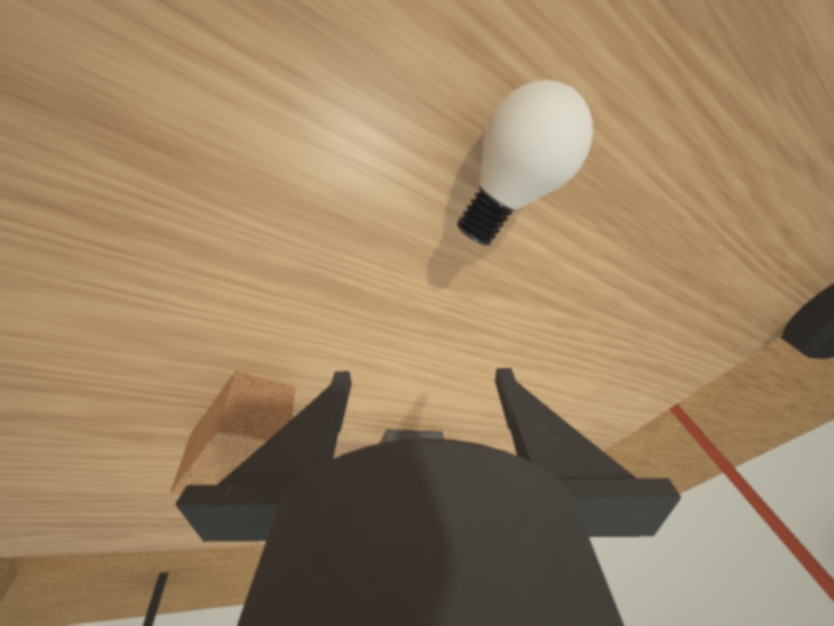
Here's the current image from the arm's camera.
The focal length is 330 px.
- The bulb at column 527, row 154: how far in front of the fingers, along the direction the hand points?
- 0.7 centimeters.
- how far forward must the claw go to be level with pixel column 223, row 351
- 3.2 centimeters.
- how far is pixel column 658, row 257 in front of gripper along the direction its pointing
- 6.9 centimeters.
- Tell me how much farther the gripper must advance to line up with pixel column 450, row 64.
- 3.2 centimeters.
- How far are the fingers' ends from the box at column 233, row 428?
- 9.9 centimeters.
